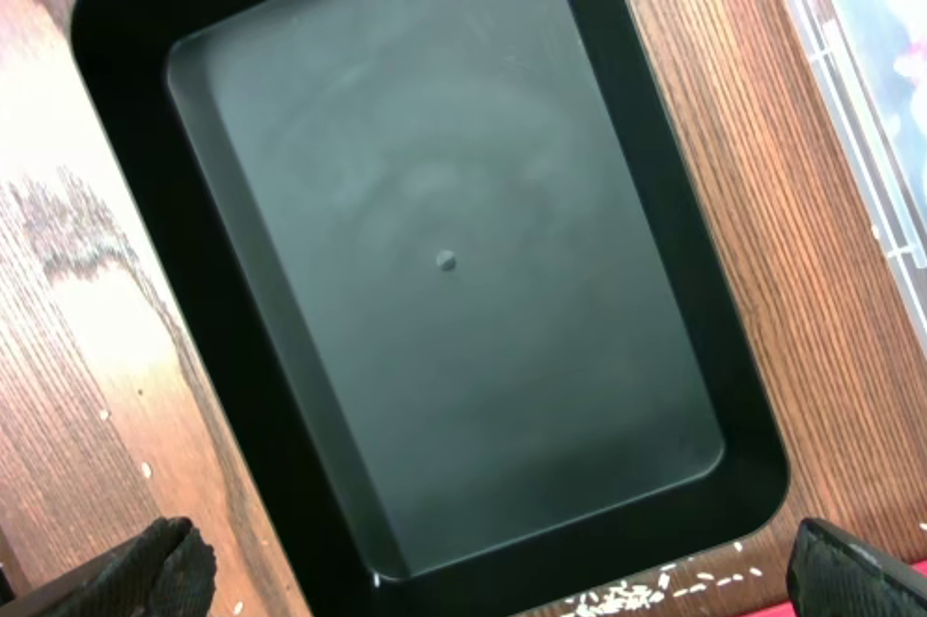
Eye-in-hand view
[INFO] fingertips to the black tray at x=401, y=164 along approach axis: 19 cm
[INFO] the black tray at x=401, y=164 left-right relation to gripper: left
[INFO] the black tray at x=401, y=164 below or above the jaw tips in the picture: above
